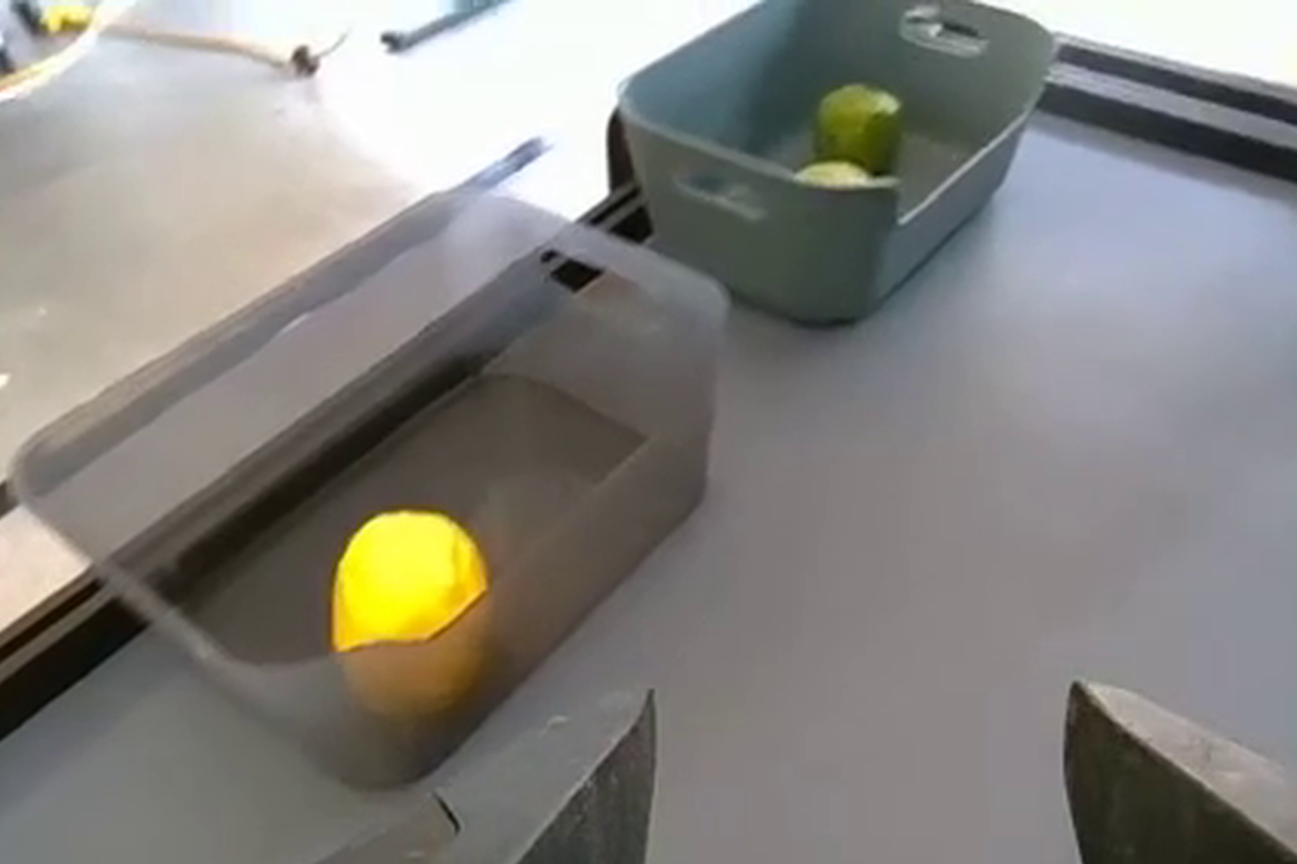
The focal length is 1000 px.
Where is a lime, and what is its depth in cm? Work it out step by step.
Location: (855, 133)
Edge pixels: (819, 117), (899, 137)
Span in the image = sqrt((899 - 819)**2 + (137 - 117)**2) = 82 px
Actual span ~ 4.2 cm
Distance = focal length * actual span / span in the image = 1000 * 4.2 / 82 = 51.2 cm
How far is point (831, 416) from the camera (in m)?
0.413
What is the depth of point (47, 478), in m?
0.289
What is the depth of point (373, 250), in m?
0.359
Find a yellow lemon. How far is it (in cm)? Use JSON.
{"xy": [413, 579], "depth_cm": 30.1}
